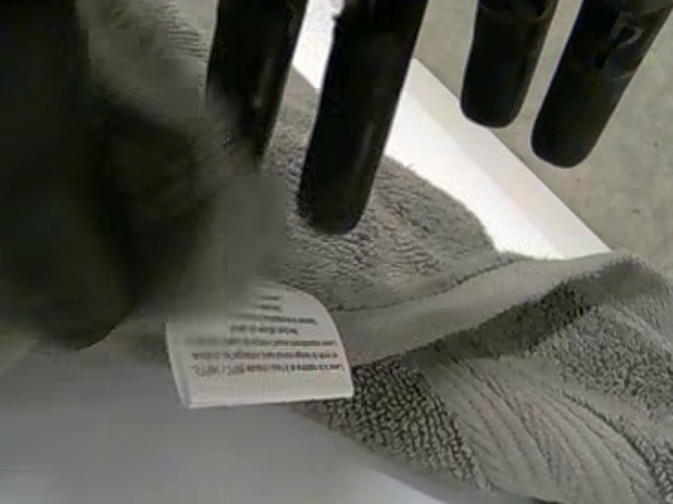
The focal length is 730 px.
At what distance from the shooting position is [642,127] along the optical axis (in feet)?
2.175

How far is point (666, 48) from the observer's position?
66.1 centimetres

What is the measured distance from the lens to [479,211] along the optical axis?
51.6cm

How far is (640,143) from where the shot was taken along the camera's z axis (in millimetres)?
661

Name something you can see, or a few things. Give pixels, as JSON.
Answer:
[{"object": "white label", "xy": [259, 345]}]
